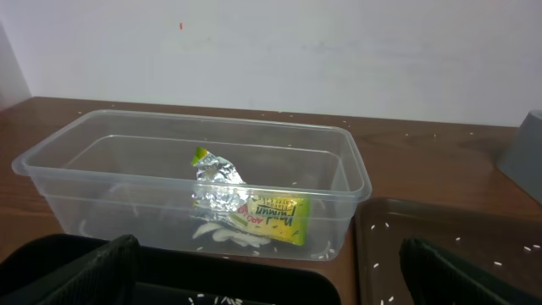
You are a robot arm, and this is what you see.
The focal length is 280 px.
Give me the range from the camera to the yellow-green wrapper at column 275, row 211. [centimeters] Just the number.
24.7
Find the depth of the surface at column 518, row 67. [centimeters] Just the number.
55.0
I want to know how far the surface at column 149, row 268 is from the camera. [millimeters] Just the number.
241
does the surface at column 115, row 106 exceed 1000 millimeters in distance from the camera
no
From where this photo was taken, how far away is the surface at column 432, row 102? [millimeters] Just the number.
594
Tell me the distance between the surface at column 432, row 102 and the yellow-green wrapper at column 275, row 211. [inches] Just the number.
20.2
